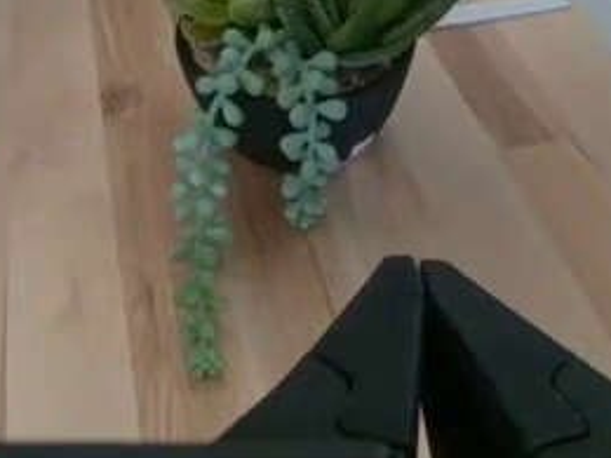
In this picture, how far from the camera is pixel (156, 250)? Tell me briefly.
Looking through the camera, pixel (156, 250) is about 0.319 m away.
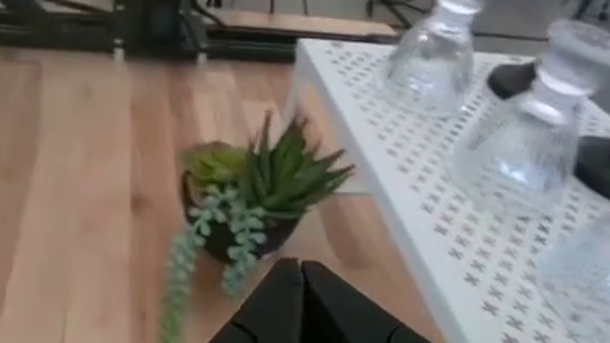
In this picture, how far from the camera is pixel (412, 148)? Tell me briefly.
Looking through the camera, pixel (412, 148) is about 0.315 m away.
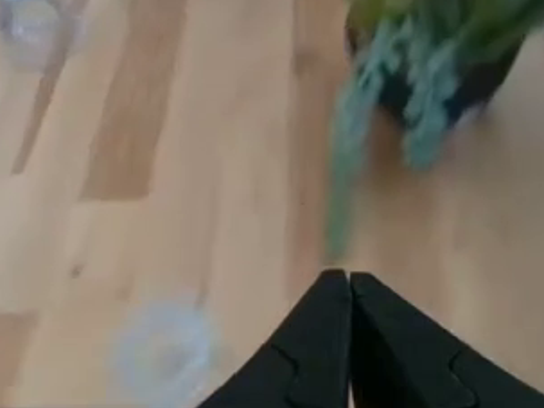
In this picture, how far from the camera is pixel (356, 229)? Tell me briefly.
Looking through the camera, pixel (356, 229) is about 0.328 m away.
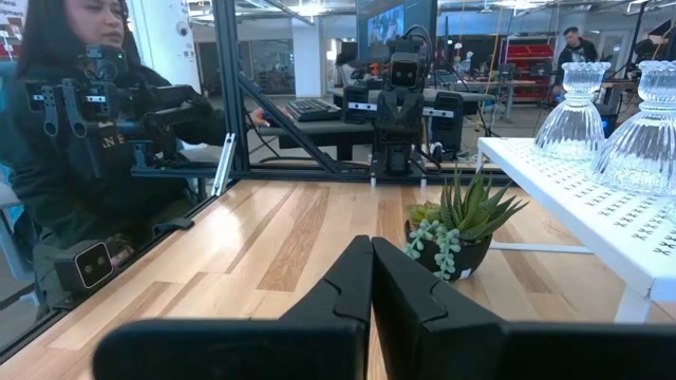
In this picture, how far from the camera is pixel (628, 22)? Tell me briefly.
Looking through the camera, pixel (628, 22) is about 3.666 m away.
